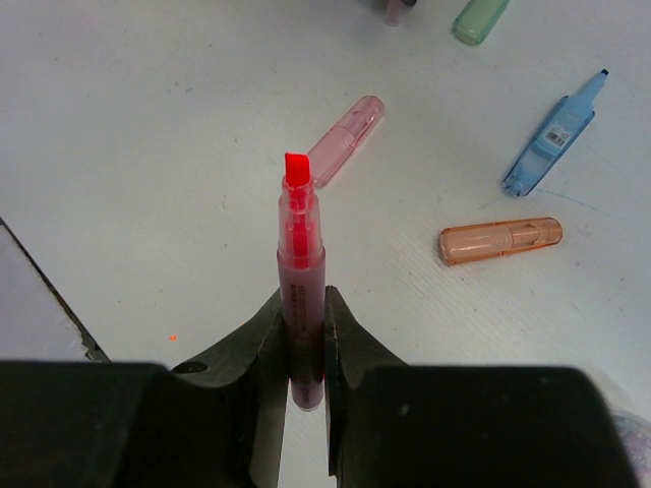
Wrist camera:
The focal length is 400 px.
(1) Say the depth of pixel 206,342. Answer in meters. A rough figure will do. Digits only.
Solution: 0.32
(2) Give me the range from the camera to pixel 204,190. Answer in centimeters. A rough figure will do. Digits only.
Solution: 33
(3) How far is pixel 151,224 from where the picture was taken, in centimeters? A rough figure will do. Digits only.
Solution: 34
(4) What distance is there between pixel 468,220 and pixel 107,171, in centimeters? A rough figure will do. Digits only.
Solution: 31
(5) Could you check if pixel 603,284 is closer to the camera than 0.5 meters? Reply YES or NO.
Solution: YES
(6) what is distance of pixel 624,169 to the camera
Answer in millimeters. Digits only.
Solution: 289
